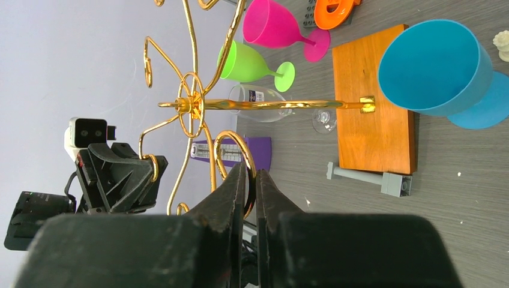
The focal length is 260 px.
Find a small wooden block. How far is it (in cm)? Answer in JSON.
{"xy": [375, 134], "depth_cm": 41.5}
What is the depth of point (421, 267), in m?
0.030
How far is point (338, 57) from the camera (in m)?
0.468
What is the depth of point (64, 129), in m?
0.629
